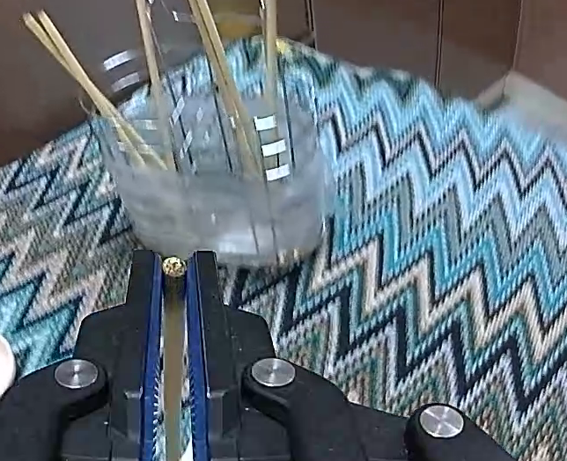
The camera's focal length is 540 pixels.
For the surface at <290, 146> and the surface at <503, 247>, whose distance to the camera is larger?
Answer:
The surface at <503, 247> is farther.
how far between the zigzag mat @ <469, 233> and the surface at <290, 146>
Answer:
My estimate is 16.1 cm.
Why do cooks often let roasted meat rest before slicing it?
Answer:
Resting helps the meat keep more of its juices when it is cut.
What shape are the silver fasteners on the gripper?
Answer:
The silver fasteners on the gripper are round.
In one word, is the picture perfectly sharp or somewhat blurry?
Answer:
Blurry
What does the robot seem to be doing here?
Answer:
Handling thin sticks near a glass
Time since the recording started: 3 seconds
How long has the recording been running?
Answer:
The recording has been running for 3 seconds.
